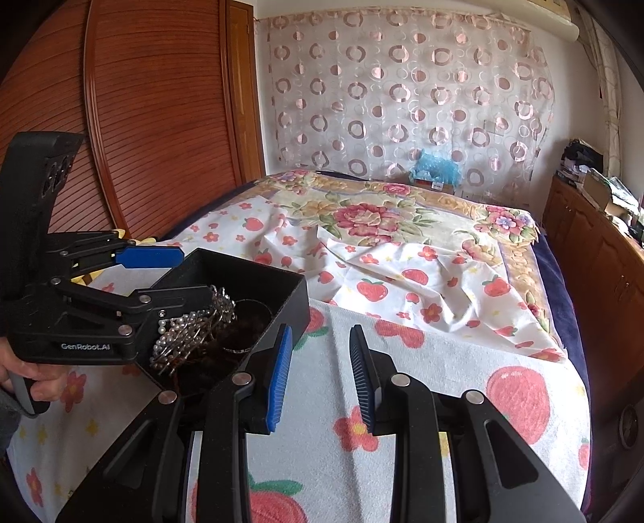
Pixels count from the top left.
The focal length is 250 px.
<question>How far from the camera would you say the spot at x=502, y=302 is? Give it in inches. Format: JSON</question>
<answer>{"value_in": 18.5}</answer>
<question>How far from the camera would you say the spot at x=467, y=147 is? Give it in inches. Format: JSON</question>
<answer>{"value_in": 55.6}</answer>
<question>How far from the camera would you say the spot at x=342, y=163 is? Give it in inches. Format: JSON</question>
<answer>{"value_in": 75.2}</answer>
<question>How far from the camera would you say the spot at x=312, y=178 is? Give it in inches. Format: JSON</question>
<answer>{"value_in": 49.7}</answer>
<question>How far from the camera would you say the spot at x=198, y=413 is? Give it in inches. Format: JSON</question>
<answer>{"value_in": 2.5}</answer>
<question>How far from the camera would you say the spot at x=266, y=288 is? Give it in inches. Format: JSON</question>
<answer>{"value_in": 8.0}</answer>
